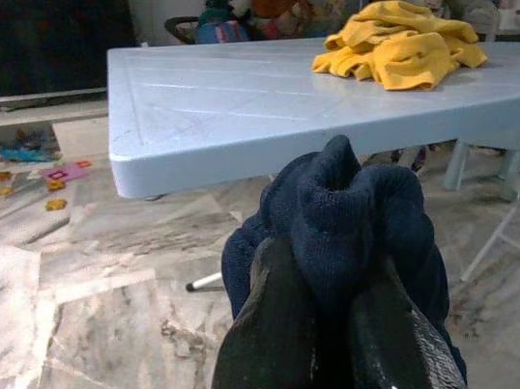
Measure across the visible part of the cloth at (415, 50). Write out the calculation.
Physical span ≈ 24.0 cm
Edges: (339, 32), (477, 65)
Apparent span = √((477 - 339)² + (65 - 32)²) = 142 px
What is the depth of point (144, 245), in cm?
144.5
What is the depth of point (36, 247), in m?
1.44
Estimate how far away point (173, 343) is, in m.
1.07
